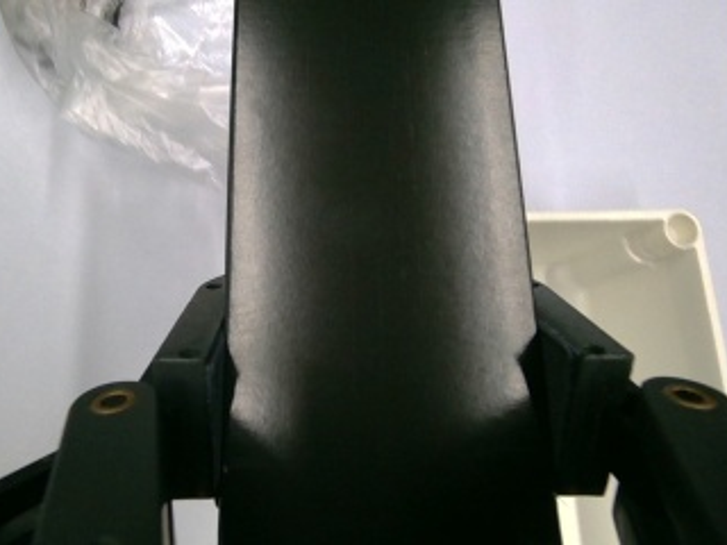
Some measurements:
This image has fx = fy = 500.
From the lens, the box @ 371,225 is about 7.1 cm away.
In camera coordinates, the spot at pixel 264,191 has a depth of 7.2 cm.
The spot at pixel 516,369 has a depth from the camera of 6.8 cm.
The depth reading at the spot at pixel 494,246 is 7.2 cm.
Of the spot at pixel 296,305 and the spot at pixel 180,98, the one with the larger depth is the spot at pixel 180,98.
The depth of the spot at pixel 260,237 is 7.1 cm.
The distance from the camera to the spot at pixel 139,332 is 26.2 cm.
